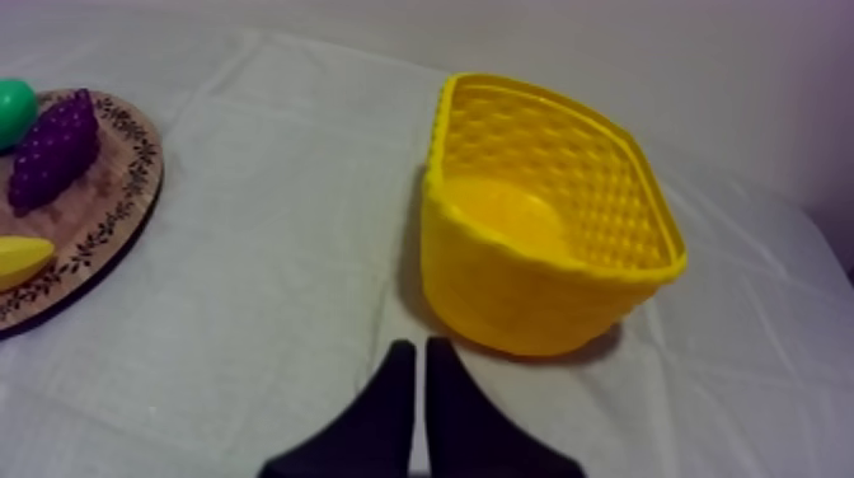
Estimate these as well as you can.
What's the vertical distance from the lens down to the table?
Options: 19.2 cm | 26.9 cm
26.9 cm
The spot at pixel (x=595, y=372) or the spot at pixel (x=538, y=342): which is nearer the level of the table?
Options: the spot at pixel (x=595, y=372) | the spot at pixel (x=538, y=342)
the spot at pixel (x=595, y=372)
